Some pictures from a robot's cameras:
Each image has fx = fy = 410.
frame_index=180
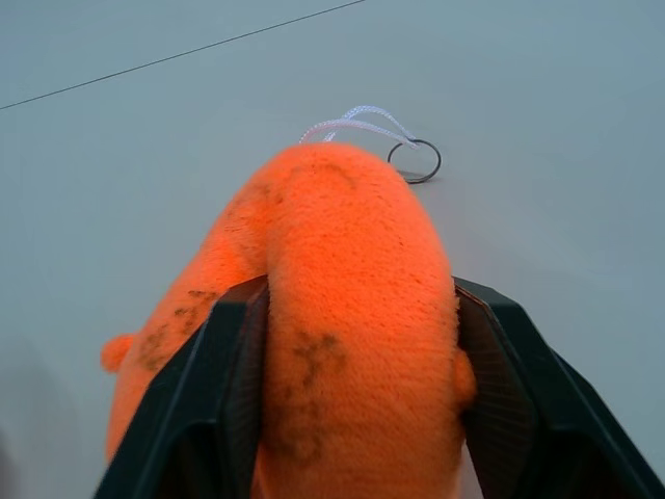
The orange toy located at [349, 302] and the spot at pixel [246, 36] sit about 0.212 m from each other.
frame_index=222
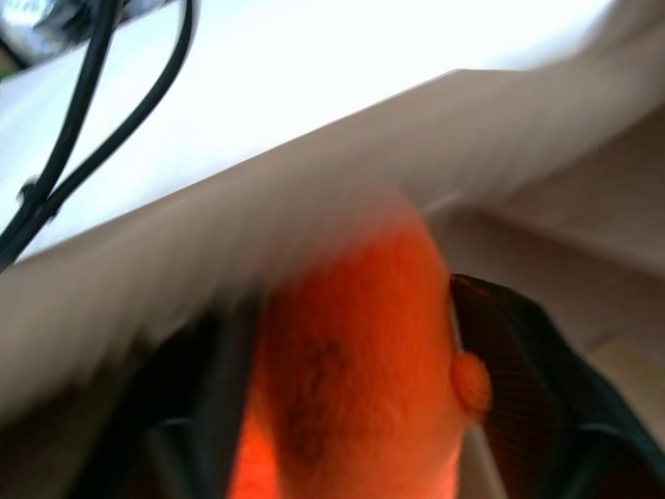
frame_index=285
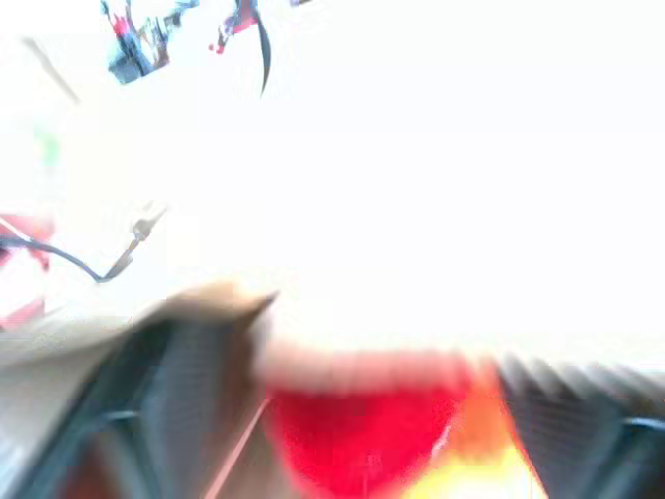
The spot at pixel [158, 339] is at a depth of 0.063 m.
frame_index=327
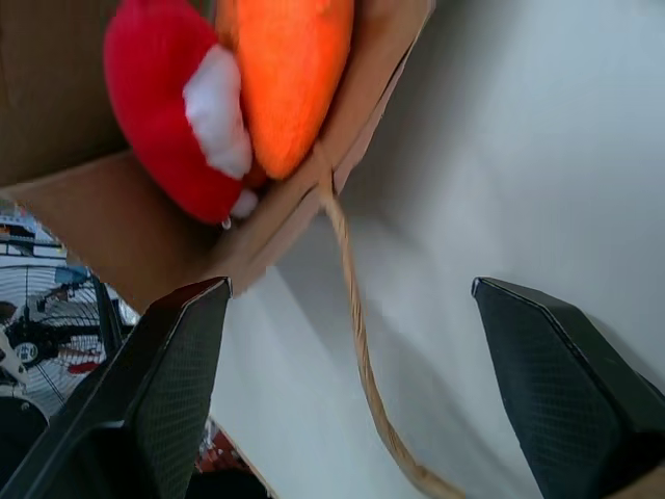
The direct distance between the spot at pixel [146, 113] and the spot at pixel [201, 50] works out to 0.028 m.
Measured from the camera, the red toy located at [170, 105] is 0.136 m away.
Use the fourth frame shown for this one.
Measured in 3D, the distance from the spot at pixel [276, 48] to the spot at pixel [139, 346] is 0.099 m.
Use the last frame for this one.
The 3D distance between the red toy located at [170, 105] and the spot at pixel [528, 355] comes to 0.127 m.
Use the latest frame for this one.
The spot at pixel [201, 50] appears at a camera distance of 0.133 m.
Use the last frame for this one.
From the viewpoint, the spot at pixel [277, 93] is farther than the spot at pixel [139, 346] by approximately 0.066 m.
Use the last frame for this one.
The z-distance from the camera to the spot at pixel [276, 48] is 0.125 m.
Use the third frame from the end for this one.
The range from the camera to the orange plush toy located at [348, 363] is 0.075 m.
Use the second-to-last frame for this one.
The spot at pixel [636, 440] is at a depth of 0.056 m.
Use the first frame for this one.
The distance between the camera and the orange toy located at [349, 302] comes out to 0.074 m.
